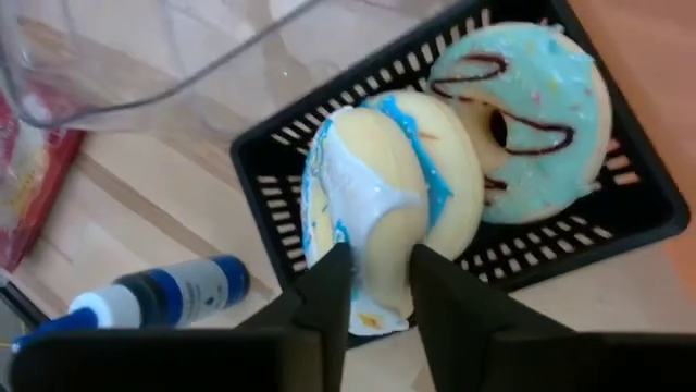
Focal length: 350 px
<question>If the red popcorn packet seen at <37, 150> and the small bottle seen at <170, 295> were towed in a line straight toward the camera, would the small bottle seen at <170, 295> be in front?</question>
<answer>yes</answer>
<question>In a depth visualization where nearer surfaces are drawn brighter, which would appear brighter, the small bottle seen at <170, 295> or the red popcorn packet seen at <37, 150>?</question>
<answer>the small bottle</answer>
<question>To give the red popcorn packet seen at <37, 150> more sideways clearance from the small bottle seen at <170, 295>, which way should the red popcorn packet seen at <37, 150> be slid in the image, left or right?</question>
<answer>left</answer>
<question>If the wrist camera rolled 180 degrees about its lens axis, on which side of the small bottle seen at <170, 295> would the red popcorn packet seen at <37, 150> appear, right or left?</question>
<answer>right</answer>
